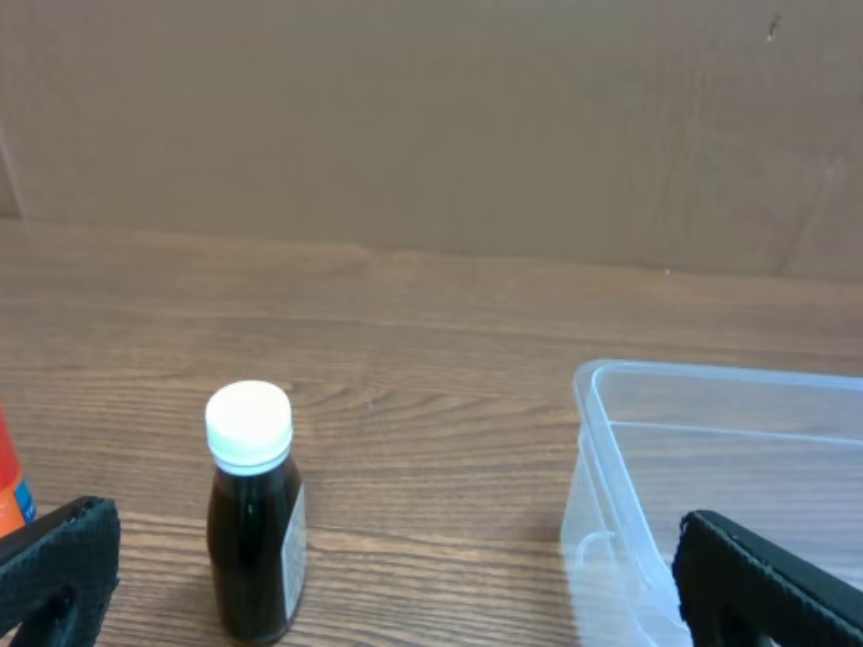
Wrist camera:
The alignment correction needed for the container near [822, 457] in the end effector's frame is 209 mm to the right and 111 mm down.
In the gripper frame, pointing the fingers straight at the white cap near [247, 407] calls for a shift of 52 mm to the left and 46 mm down.
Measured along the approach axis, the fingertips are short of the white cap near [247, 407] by 103 mm.
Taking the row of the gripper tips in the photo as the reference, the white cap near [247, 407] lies above it.
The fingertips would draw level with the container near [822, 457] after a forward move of 155 mm.
